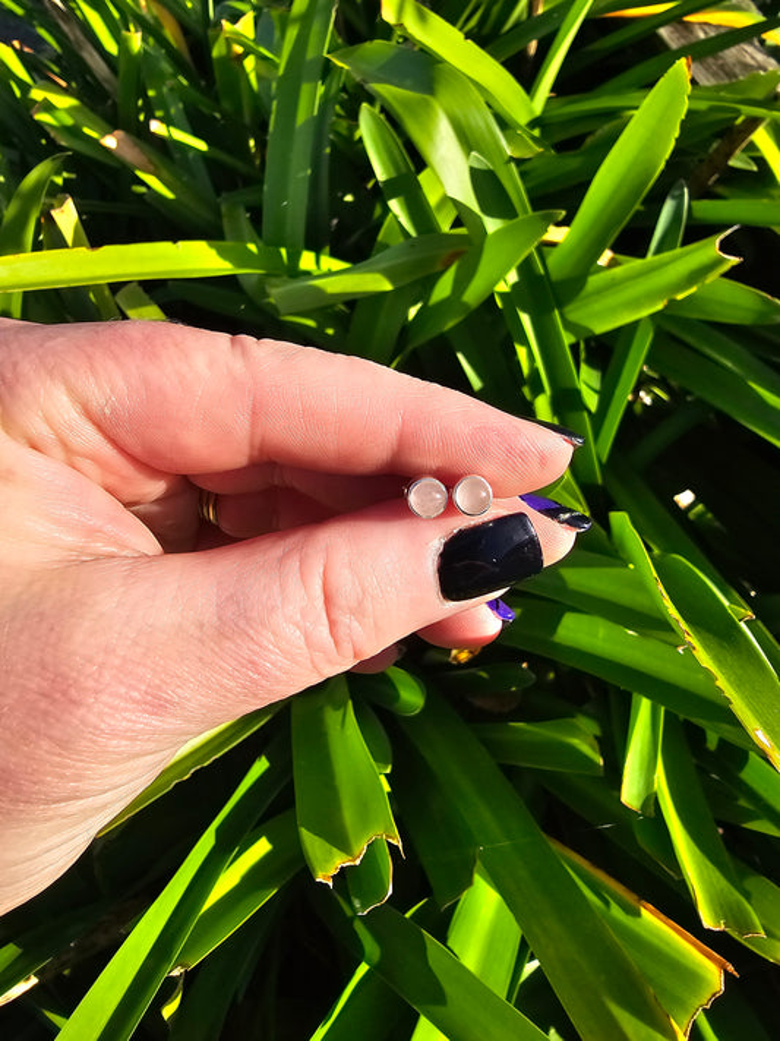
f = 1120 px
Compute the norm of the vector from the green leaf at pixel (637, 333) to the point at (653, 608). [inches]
3
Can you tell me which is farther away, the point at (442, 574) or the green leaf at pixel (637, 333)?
green leaf at pixel (637, 333)
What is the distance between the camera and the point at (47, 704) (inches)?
9
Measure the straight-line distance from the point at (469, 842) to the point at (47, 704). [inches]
4
